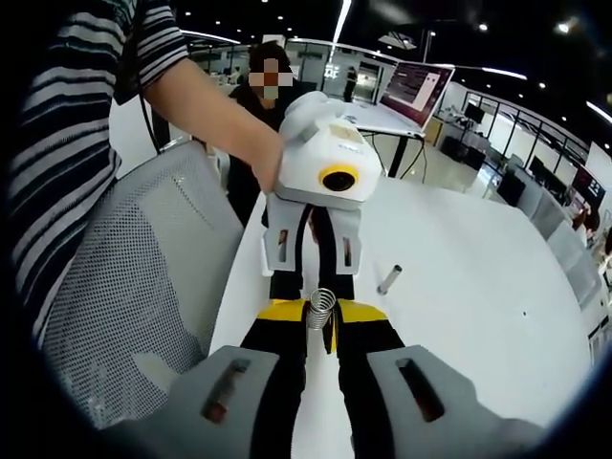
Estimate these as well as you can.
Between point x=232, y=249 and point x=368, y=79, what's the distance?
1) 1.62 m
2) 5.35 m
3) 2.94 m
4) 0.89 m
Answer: 2
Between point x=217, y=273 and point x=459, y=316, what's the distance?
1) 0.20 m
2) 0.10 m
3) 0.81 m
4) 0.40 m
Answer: 4
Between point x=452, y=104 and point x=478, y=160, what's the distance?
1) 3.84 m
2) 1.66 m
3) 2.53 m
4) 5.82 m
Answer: 2
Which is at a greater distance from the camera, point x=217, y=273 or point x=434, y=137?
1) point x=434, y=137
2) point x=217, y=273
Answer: 1
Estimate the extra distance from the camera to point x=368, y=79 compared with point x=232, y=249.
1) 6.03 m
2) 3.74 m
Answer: 2
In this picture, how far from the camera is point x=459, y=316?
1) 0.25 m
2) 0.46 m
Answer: 1
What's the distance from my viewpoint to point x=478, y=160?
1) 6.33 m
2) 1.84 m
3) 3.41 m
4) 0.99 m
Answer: 3
